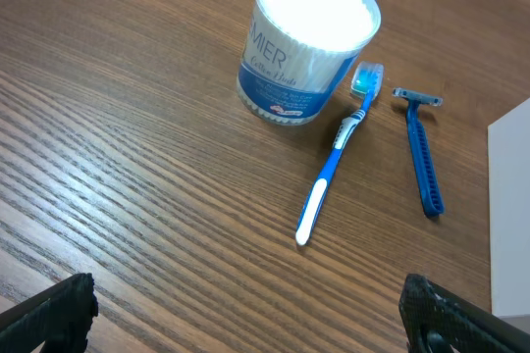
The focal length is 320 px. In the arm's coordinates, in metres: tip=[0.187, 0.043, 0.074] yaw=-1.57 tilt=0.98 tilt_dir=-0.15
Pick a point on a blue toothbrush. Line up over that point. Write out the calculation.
Blue toothbrush: pixel (368, 75)
Spot straight below the gripper: (211, 317)
Gap right in the image ≈ 0.125 m
Gap up in the image ≈ 0.200 m
Image right, in the arm's axes = (cos(yaw), sin(yaw)) = (cos(-1.57), sin(-1.57)) = (0.001, -1.000)
Image up, in the arm's axes = (-sin(yaw), cos(yaw)) = (1.000, 0.001)
Move = gap right × image right + gap up × image up = 0.125 × (0.001, -1.000) + 0.200 × (1.000, 0.001) = (0.200, -0.125) m
Target = tip + move = (0.187, 0.043) + (0.200, -0.125) = (0.387, -0.082) m
Distance to move = √(0.200² + (-0.125)²) = 0.236 m
Lined up to begin with (within 0.02 m)? 0.236 ≥ 0.02, so no
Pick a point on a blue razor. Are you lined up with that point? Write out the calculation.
Blue razor: pixel (418, 98)
Spot straight below the gripper: (211, 317)
Gap right in the image ≈ 0.164 m
Gap up in the image ≈ 0.175 m
Image right, in the arm's axes = (cos(yaw), sin(yaw)) = (cos(-1.57), sin(-1.57)) = (0.001, -1.000)
Image up, in the arm's axes = (-sin(yaw), cos(yaw)) = (1.000, 0.001)
Move = gap right × image right + gap up × image up = 0.164 × (0.001, -1.000) + 0.175 × (1.000, 0.001) = (0.175, -0.164) m
Target = tip + move = (0.187, 0.043) + (0.175, -0.164) = (0.362, -0.121) m
Distance to move = √(0.175² + (-0.164)²) = 0.240 m
Lined up (within 0.02 m)? 0.240 ≥ 0.02, so no
